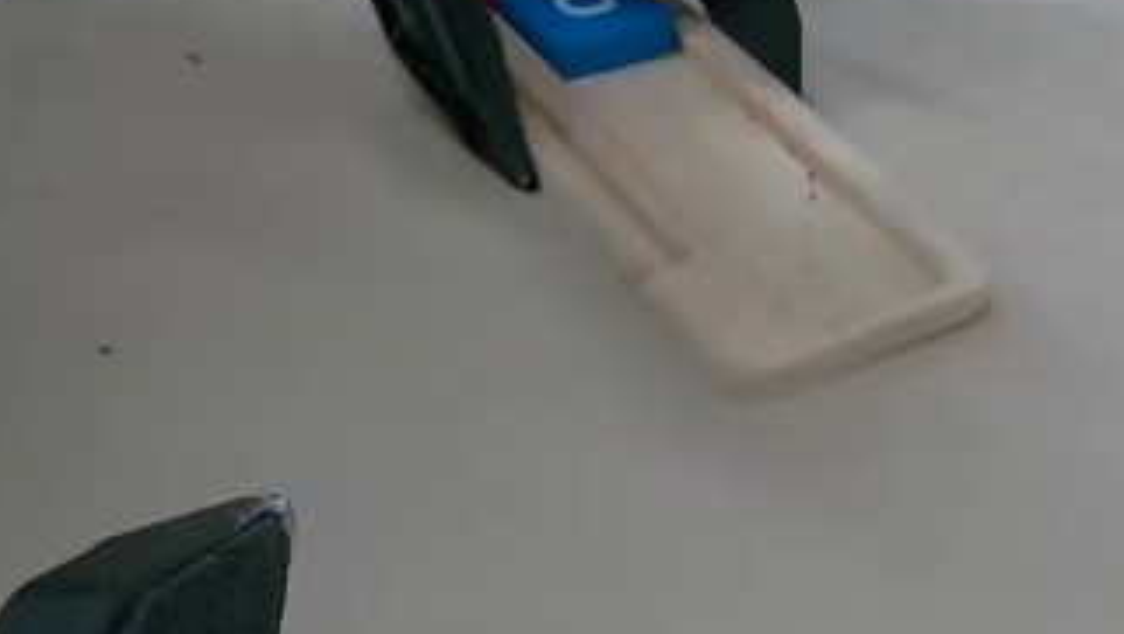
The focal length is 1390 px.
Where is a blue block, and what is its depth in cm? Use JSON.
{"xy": [590, 19], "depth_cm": 30.4}
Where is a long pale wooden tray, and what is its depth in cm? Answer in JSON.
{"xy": [744, 218], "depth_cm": 26.8}
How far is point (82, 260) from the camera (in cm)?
24.8
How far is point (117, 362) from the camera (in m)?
0.229
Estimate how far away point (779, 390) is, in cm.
23.4
